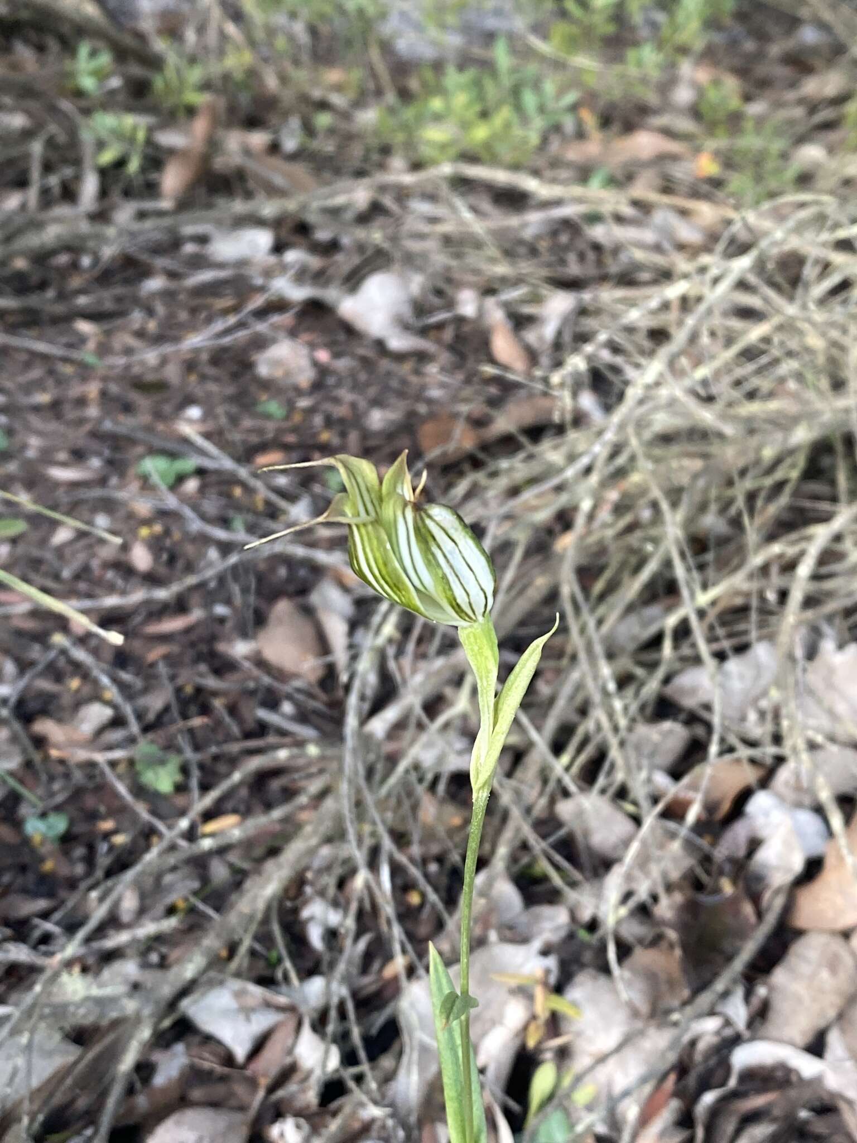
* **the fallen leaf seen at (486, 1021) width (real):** 29 mm
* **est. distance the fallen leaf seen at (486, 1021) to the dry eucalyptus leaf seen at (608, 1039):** 28 mm
